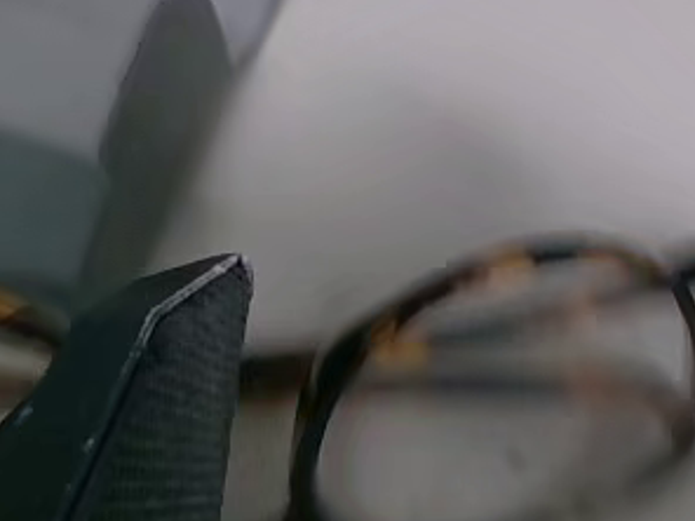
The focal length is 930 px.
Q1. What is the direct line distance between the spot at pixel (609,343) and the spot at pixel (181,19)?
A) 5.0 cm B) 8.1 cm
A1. B

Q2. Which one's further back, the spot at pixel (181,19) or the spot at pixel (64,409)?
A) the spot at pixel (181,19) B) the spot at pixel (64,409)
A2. A

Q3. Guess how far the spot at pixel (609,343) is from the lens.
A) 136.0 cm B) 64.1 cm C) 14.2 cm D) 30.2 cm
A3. C

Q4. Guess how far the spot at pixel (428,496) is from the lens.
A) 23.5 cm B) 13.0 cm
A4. B

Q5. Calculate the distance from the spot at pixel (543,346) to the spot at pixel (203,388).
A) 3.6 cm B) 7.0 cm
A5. B

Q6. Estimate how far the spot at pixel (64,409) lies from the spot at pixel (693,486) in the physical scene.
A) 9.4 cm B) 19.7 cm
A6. A

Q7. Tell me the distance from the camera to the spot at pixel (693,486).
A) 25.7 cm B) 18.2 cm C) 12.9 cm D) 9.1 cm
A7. C

